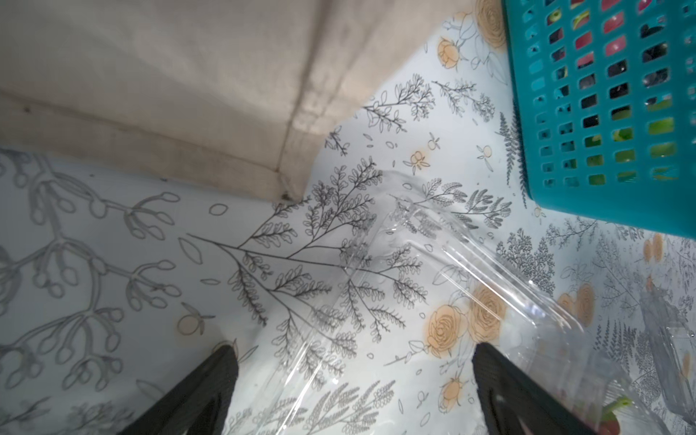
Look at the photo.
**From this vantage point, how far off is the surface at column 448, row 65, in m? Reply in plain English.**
It's 0.156 meters away.

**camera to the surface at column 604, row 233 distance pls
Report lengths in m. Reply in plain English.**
Close to 0.258 meters.

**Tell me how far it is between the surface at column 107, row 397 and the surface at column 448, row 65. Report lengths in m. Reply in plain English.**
It's about 0.218 meters.

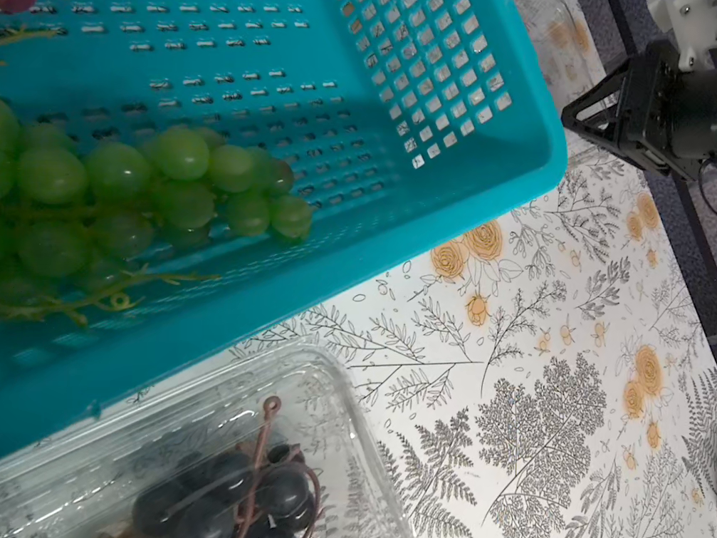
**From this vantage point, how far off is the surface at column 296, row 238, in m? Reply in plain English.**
It's 0.247 meters away.

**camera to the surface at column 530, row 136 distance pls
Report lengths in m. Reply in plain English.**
Close to 0.248 meters.

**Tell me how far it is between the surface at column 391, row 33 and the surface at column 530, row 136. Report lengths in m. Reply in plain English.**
It's about 0.106 meters.

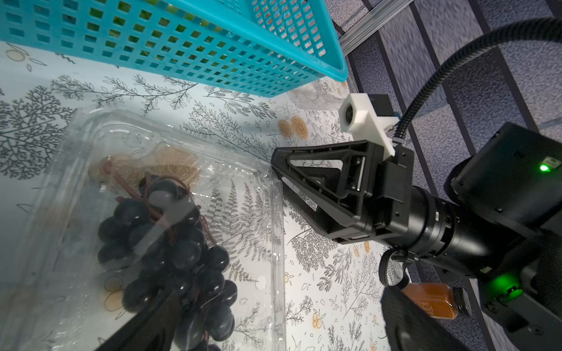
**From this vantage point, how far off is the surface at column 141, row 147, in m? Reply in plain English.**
It's 0.171 meters away.

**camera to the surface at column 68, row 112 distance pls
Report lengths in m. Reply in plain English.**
Close to 0.144 meters.

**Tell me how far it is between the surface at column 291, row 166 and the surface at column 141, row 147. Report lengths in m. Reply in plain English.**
It's about 0.126 meters.

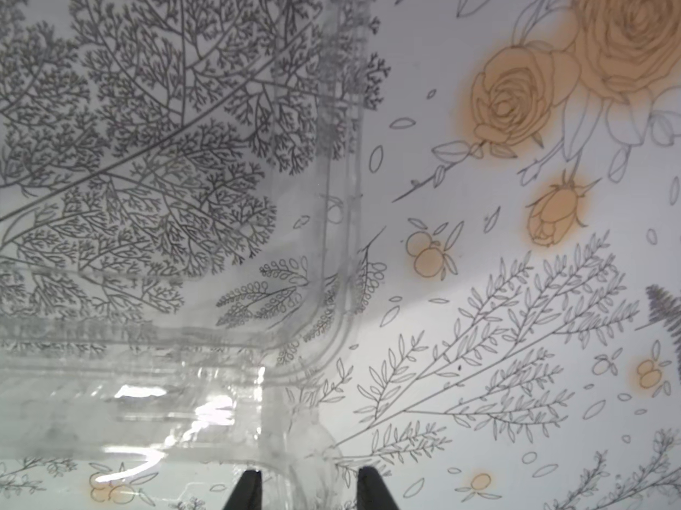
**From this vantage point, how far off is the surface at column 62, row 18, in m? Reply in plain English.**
It's 0.095 meters away.

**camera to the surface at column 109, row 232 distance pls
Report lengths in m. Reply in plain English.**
Close to 0.109 meters.

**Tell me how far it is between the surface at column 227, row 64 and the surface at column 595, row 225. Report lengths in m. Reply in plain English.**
It's about 0.132 meters.

